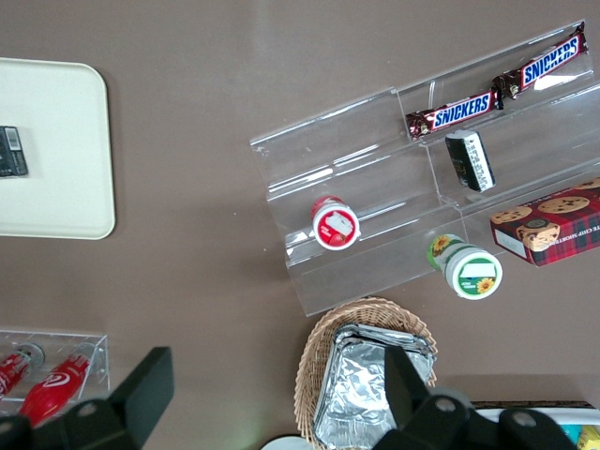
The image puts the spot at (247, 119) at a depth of 0.541 meters.
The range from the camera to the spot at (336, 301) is 0.496 meters.
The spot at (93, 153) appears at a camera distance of 0.545 meters.
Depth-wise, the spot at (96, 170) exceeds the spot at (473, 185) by 0.090 meters.
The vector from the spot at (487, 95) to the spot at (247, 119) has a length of 0.323 meters.
